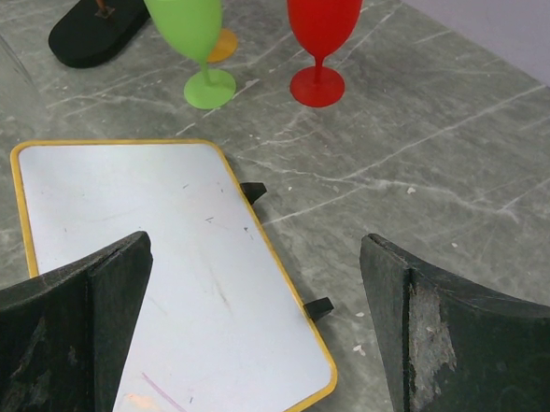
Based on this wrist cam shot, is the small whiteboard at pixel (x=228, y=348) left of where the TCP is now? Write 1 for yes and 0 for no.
1
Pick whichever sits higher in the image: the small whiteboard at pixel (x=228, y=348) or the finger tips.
The finger tips are higher in the image.
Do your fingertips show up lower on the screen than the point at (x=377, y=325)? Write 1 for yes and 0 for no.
0.
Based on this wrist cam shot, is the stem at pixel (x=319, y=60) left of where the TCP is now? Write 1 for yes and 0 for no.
0
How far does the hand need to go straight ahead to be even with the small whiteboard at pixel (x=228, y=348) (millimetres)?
The small whiteboard at pixel (x=228, y=348) is 10 mm ahead.
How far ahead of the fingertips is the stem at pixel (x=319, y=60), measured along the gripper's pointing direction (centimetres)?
33.4 cm in the pointing direction.
